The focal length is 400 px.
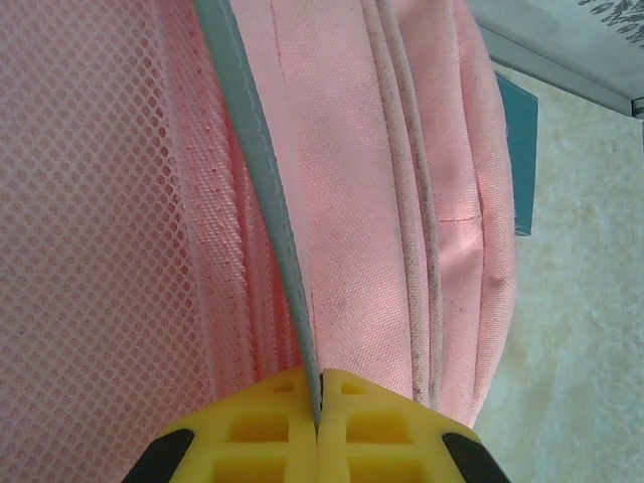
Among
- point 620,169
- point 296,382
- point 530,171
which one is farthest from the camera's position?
point 620,169

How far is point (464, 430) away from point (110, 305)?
0.084 metres

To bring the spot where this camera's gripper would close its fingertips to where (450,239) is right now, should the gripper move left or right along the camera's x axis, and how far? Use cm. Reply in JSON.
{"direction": "right", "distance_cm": 4.7}

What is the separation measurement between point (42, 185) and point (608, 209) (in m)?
0.500

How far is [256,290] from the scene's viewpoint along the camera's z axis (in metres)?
0.103

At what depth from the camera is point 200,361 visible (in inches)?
4.20

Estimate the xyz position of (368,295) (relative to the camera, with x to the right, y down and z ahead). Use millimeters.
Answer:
(14, 14, 108)

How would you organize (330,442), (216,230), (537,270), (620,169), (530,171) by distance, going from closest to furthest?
(330,442), (216,230), (530,171), (537,270), (620,169)

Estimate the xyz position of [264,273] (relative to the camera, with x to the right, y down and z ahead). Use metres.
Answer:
(-0.013, 0.007, 0.103)

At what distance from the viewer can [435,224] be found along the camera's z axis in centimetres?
13.0

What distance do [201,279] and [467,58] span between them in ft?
0.383

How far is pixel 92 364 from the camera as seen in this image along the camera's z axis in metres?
0.096

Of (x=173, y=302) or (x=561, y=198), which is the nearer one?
(x=173, y=302)

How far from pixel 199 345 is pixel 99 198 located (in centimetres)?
4.5

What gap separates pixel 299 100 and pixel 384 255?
48mm

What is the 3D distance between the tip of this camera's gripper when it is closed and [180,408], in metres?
0.040

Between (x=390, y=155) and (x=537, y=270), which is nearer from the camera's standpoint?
(x=390, y=155)

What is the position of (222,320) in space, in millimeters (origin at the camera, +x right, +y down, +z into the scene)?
(-25, 20, 105)

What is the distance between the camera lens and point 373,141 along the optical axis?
11.5 centimetres

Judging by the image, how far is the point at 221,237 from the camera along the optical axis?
0.103 metres

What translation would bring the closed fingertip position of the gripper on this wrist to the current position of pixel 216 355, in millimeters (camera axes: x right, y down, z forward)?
(-27, -4, 13)

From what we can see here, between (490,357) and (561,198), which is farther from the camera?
(561,198)

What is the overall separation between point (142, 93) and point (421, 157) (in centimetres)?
8.3

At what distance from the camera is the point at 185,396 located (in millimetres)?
106

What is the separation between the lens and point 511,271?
0.483ft

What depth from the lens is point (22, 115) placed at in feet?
0.296

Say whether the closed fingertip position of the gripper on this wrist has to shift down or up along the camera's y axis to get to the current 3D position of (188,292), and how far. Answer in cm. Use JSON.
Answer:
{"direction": "up", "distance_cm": 2.2}
